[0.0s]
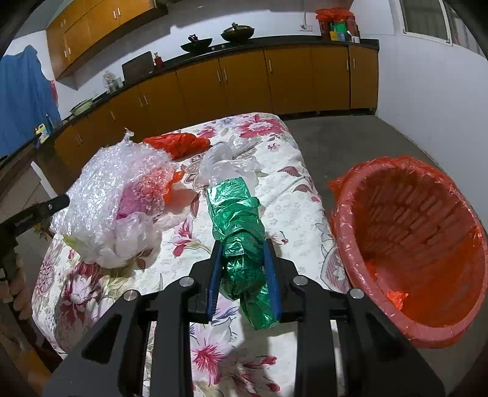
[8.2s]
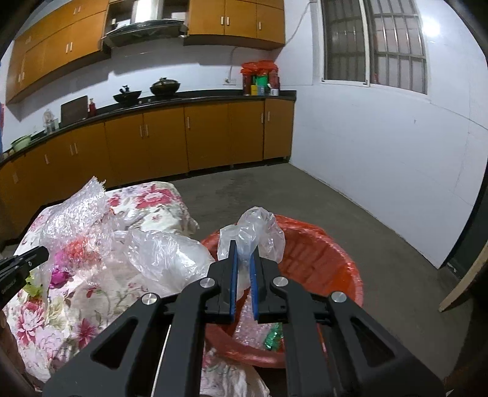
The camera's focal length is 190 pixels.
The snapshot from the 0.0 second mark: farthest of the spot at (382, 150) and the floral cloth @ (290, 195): The spot at (382, 150)
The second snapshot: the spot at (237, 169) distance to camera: 2.03 m
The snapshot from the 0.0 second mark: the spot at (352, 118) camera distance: 1.52 m
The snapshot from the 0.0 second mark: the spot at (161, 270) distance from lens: 0.18 m
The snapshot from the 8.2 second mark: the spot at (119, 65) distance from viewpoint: 1.37 m
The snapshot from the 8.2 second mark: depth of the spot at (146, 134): 1.46 m
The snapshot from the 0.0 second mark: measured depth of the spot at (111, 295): 0.16 m
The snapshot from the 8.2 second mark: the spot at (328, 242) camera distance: 0.33 m
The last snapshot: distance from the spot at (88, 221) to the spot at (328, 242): 0.39 m
